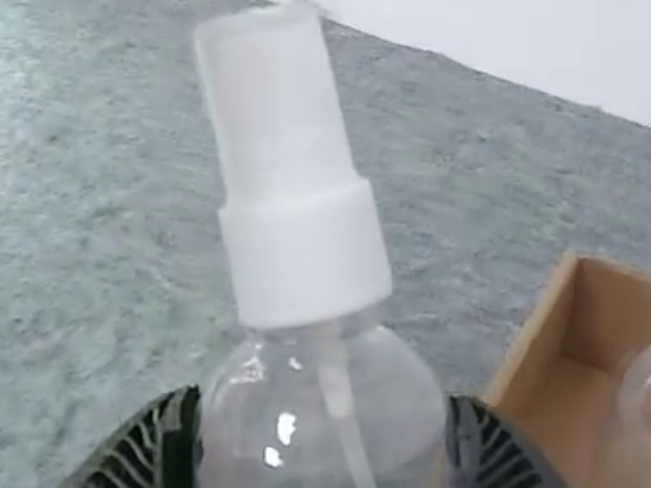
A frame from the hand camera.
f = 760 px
(1) Kindly provide the distance between point (x=178, y=473) and point (x=299, y=295). I need it in cm. Just the number.
Solution: 3.3
(2) How far is point (x=299, y=295) from where the picture was taken, in cm? Just the number.
Solution: 10.5
(3) What's the distance from my viewpoint to point (x=336, y=5), in cm? Just the number.
Solution: 55.1
(4) How far does point (x=577, y=463) lie from the point of view of this shot, in cm? Just the number.
Solution: 26.6
(5) How much is the distance from point (x=34, y=5) to point (x=256, y=212), in cm? Just the number.
Solution: 54.6
(6) Where along the depth axis is point (x=34, y=5), counting from the camera, in cm? Just the number.
Solution: 57.9
(7) depth check: point (x=519, y=219) vs point (x=178, y=473), which is farther
Solution: point (x=519, y=219)
